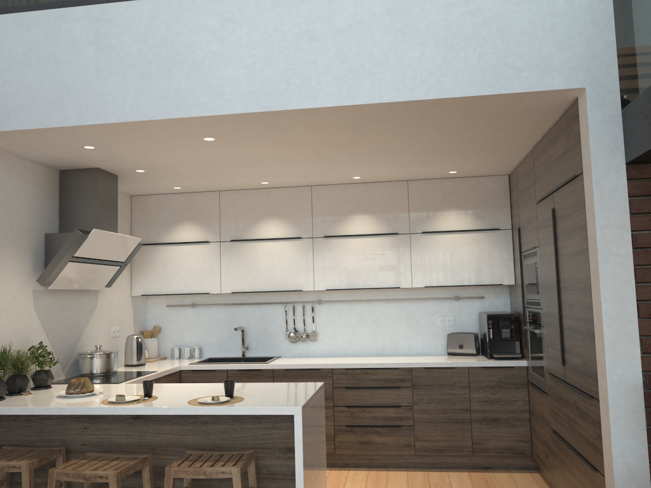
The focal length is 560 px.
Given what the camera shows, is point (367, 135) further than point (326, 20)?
Yes

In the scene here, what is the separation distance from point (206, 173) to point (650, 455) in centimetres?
343

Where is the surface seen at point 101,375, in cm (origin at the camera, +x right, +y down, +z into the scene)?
(-167, 98, 421)

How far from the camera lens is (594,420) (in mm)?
2881

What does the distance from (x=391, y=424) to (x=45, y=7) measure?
12.4 ft

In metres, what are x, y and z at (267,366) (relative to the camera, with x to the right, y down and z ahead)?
(-0.49, 1.03, 4.72)

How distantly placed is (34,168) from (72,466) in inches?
83.3

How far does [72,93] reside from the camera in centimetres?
319

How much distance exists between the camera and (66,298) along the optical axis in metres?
4.24

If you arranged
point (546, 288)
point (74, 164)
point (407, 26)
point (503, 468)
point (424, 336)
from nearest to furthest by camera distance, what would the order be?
point (407, 26)
point (546, 288)
point (74, 164)
point (503, 468)
point (424, 336)

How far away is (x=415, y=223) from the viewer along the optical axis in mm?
4926

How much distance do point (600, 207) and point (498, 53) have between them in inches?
36.4

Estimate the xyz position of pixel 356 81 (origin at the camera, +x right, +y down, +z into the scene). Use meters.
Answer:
(0.16, -0.86, 2.97)

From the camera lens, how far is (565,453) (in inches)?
135

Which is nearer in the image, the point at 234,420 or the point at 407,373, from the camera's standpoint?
the point at 234,420

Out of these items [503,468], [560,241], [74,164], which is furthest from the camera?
[503,468]

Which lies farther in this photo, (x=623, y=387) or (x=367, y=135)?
(x=367, y=135)

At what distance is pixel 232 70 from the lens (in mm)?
3067

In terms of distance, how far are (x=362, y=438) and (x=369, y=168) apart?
2.18 meters

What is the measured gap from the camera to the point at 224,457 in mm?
2911

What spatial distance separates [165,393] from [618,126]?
113 inches

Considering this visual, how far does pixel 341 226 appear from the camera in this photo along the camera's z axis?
5.02 metres

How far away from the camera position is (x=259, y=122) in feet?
10.5
